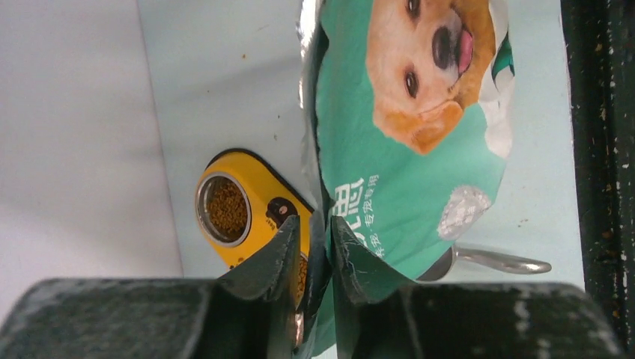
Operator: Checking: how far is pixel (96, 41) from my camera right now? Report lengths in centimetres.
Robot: 60.0 cm from the camera.
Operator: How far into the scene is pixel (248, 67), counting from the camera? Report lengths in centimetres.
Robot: It's roughly 55.0 cm from the lens.
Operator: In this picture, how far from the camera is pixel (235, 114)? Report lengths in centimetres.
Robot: I'd estimate 57.8 cm.
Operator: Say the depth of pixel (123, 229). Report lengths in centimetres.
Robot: That's 61.8 cm.
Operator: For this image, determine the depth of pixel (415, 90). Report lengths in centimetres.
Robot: I'd estimate 16.8 cm.
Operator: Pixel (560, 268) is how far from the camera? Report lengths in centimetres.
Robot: That's 36.2 cm.
